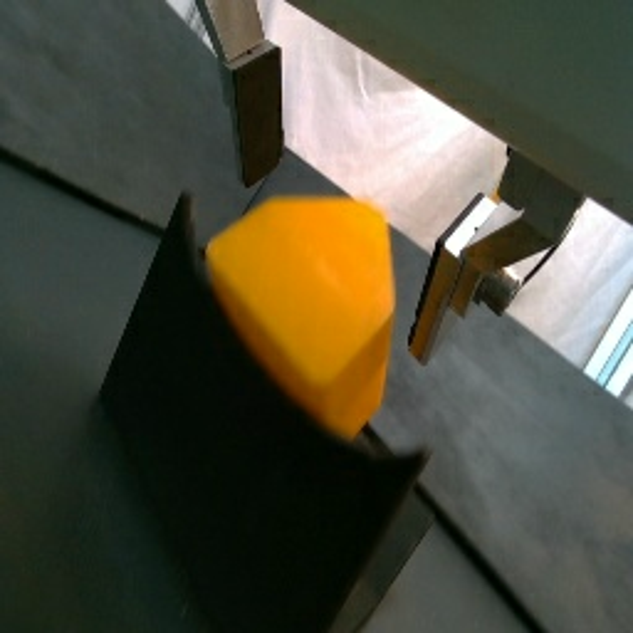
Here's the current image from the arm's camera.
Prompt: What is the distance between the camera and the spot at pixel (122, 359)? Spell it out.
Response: sixteen centimetres

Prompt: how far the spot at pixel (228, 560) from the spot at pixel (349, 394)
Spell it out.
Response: six centimetres

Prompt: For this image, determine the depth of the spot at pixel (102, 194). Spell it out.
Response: thirty-four centimetres

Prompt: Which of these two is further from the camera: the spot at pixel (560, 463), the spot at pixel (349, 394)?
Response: the spot at pixel (560, 463)

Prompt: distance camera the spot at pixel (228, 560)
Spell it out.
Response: twelve centimetres

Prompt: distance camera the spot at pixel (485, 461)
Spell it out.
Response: thirty-two centimetres

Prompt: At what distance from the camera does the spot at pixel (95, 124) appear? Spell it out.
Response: thirty-four centimetres

